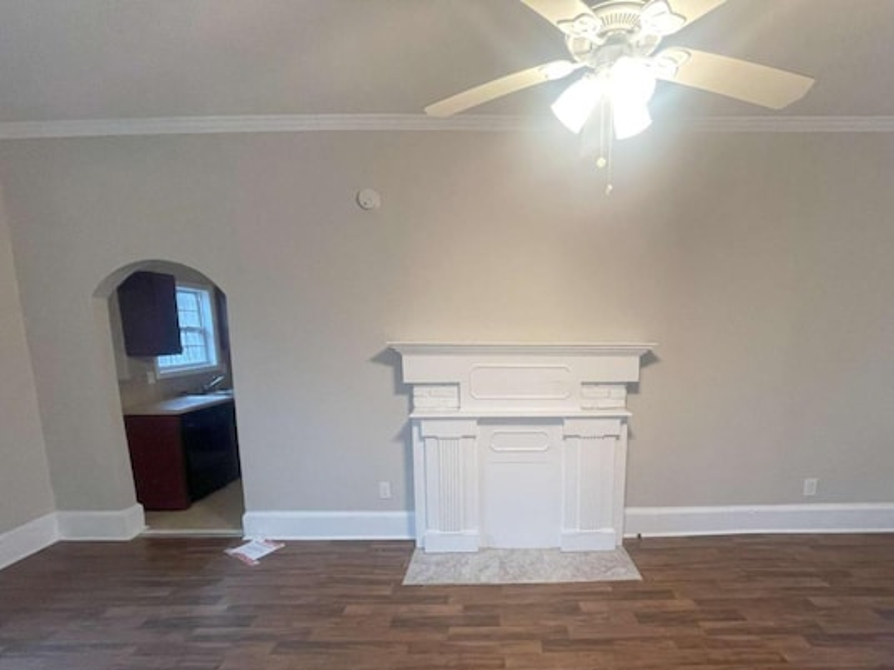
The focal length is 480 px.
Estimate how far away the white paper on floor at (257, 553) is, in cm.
316.4
